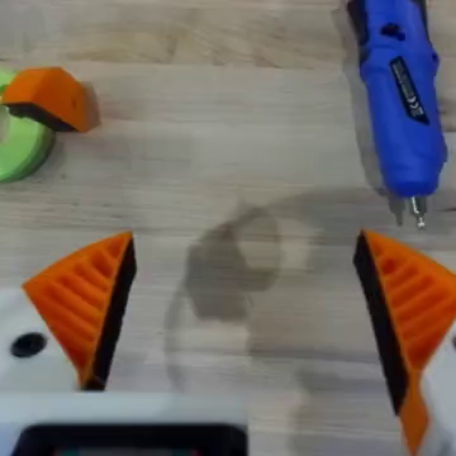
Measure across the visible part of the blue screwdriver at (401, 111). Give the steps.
Actual span: about 4.3 cm
Opposite edges: (372, 117), (435, 105)
Span in the image = sqrt((435 - 372)^2 + (117 - 105)^2) = 64 px
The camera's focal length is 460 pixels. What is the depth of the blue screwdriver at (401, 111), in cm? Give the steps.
Distance from the camera = focal length * actual span / span in the image = 460 * 4.3 / 64 = 30.9 cm
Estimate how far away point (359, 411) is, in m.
0.354
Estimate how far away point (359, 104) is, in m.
0.360
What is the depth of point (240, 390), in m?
0.359
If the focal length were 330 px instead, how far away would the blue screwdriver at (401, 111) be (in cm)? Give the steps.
Distance from the camera = focal length * actual span / span in the image = 330 * 4.3 / 64 = 22.2 cm
